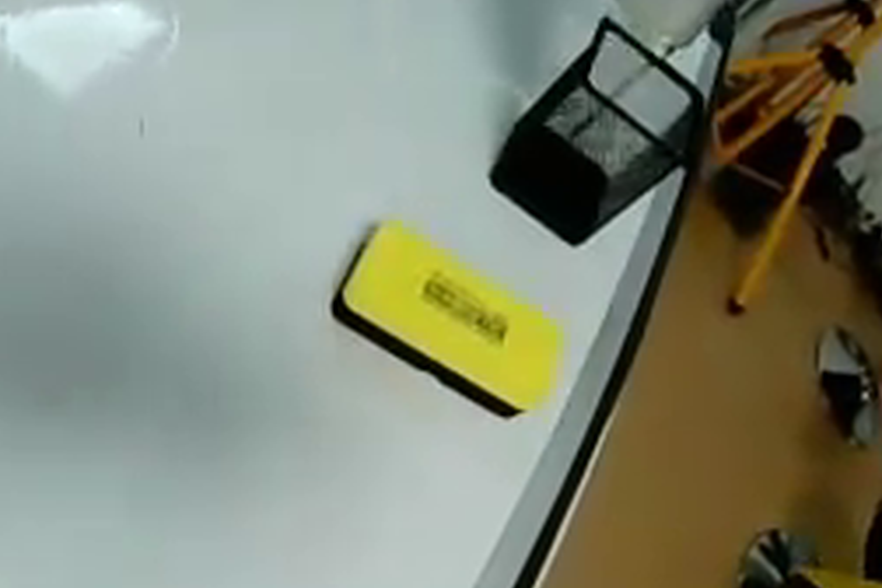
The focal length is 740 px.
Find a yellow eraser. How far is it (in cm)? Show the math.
Position in the image: (411, 299)
Edges: (354, 262), (552, 381)
Apparent span = sqrt((552 - 354)^2 + (381 - 262)^2) = 231 px
True span ≈ 11.1 cm
Distance from the camera = focal length * true span / apparent span = 740 * 11.1 / 231 = 35.6 cm
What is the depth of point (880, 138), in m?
2.193
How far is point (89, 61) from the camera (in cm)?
35.4
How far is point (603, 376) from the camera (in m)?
0.396
